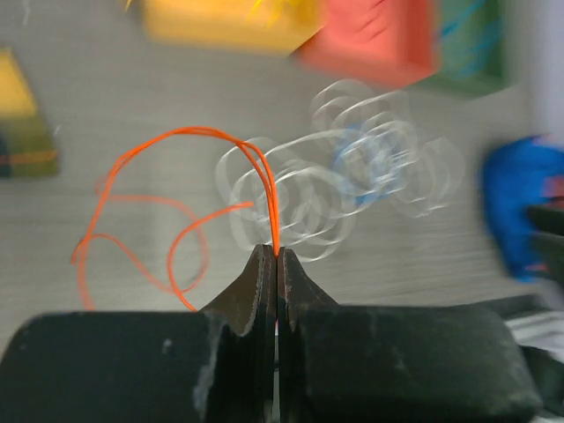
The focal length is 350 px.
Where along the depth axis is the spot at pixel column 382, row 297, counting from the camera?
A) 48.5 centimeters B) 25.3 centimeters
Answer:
A)
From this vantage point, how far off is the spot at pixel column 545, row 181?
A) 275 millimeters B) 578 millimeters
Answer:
B)
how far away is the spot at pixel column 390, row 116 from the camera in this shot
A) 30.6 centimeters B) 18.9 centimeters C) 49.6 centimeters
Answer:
C)
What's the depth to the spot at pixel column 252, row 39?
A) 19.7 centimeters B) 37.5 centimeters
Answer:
B)
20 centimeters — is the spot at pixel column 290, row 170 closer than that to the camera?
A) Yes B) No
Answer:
B)
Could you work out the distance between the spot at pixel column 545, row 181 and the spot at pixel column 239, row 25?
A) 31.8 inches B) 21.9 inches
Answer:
B)
